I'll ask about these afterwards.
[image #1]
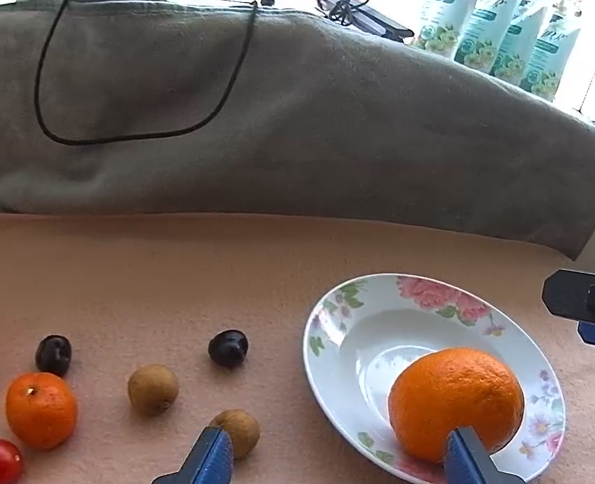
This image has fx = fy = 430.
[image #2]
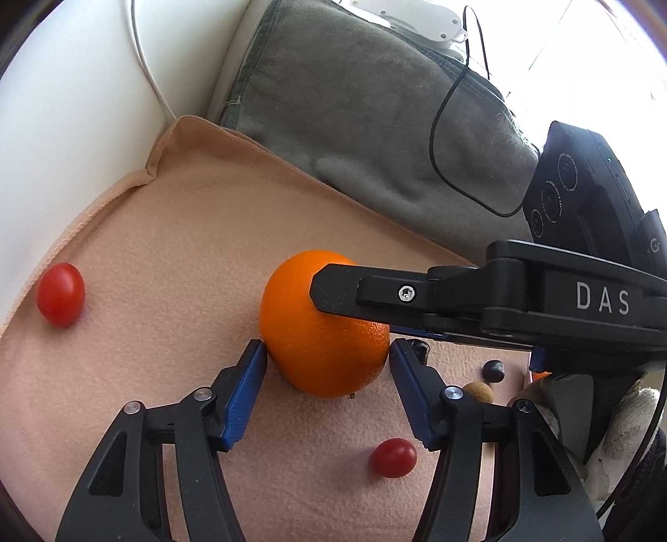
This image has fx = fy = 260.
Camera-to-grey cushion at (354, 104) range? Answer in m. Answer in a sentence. Looking through the camera, the grey cushion at (354, 104) is about 0.203 metres away.
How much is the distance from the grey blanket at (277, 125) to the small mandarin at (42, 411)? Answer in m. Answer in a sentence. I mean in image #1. The 3D distance between the grey blanket at (277, 125) and the small mandarin at (42, 411) comes to 0.261 metres.
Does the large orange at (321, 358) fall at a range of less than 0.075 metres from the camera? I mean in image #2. no
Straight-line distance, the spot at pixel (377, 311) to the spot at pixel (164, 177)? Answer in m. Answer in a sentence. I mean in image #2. The segment joining the spot at pixel (377, 311) and the spot at pixel (164, 177) has a length of 0.203 metres.
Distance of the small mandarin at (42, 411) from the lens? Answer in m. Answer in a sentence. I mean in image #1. The camera is separated from the small mandarin at (42, 411) by 0.170 metres.
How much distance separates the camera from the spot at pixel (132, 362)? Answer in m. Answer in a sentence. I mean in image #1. Relative to the camera, the spot at pixel (132, 362) sits at a depth of 0.238 metres.
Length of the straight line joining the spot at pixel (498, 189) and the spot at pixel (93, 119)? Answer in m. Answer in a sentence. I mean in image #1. The real-world distance between the spot at pixel (498, 189) and the spot at pixel (93, 119) is approximately 0.402 metres.
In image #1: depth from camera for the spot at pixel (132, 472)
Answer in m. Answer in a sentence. The spot at pixel (132, 472) lies at roughly 0.178 metres from the camera.
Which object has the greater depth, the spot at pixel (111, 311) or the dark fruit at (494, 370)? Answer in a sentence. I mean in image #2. Comparing how far the spot at pixel (111, 311) and the dark fruit at (494, 370) are from the camera, the farther is the dark fruit at (494, 370).
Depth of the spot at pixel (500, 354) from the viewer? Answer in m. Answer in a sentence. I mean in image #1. Looking through the camera, the spot at pixel (500, 354) is about 0.281 metres away.
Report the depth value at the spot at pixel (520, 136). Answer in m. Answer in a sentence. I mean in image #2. The distance between the lens and the spot at pixel (520, 136) is 0.198 metres.
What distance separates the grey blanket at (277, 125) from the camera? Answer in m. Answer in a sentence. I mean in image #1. The camera depth at the grey blanket at (277, 125) is 0.337 metres.
